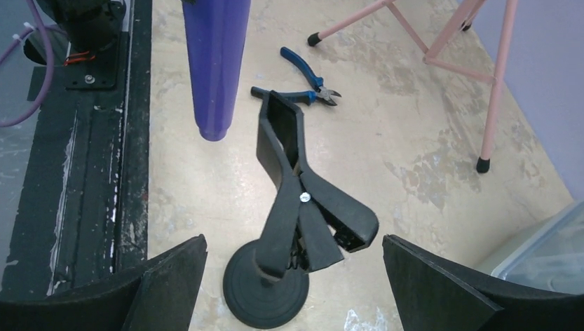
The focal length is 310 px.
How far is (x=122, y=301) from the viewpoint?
75 millimetres

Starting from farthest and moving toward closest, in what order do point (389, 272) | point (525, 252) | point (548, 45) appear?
1. point (548, 45)
2. point (525, 252)
3. point (389, 272)

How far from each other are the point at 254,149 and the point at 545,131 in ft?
1.819

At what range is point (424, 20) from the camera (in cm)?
68.9

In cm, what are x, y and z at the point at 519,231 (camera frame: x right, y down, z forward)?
(36.9, 10.7, 47.8)

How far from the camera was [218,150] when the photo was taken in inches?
18.45

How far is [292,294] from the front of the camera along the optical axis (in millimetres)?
379

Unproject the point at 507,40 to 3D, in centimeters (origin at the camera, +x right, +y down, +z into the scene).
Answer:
(30.7, -17.8, 42.2)

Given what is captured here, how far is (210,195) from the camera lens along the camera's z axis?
43.5cm

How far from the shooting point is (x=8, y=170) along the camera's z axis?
1.324ft

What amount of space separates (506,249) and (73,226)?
0.565 m

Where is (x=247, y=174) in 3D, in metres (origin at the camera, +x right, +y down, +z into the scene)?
(-0.066, 0.013, 0.458)

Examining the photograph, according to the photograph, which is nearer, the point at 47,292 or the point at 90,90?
the point at 47,292

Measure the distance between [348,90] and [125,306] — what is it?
0.535 m

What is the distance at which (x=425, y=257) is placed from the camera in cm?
10.1

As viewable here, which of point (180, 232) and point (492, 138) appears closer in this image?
point (180, 232)

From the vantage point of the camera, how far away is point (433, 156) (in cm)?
52.1

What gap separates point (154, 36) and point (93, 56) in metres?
0.107

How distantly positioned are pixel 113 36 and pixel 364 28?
0.476m

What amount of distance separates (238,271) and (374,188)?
0.783 ft

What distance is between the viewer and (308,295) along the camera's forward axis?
1.291ft

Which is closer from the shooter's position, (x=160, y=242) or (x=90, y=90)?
(x=160, y=242)

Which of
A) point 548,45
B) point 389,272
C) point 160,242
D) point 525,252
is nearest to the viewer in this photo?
point 389,272
